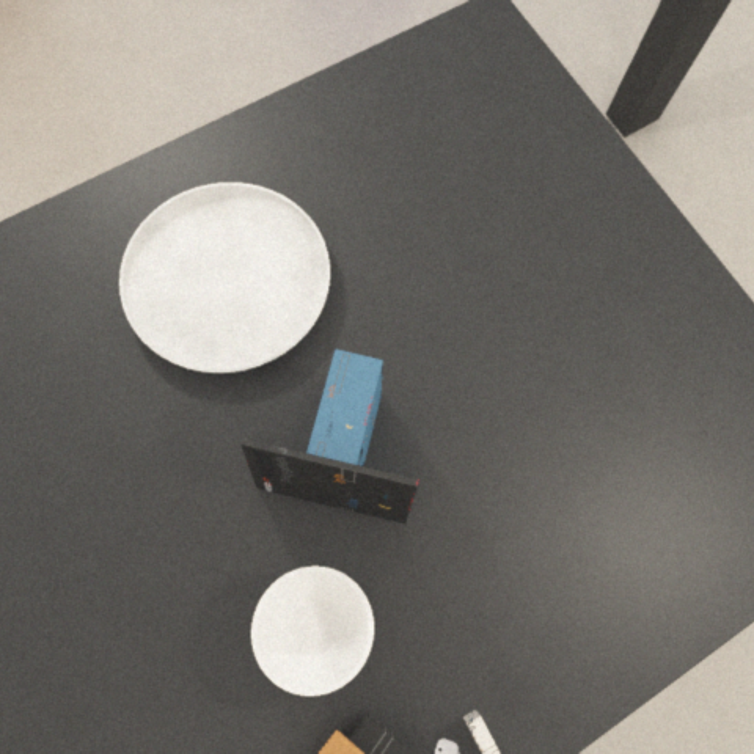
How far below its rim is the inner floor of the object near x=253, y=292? 2.4 centimeters
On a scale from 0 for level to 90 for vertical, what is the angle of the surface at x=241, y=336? 0°
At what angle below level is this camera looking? 73°
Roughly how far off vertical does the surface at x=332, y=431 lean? 90°
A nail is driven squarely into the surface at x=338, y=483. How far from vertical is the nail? 80°
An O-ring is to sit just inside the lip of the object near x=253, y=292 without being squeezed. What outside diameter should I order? 23.9 centimeters
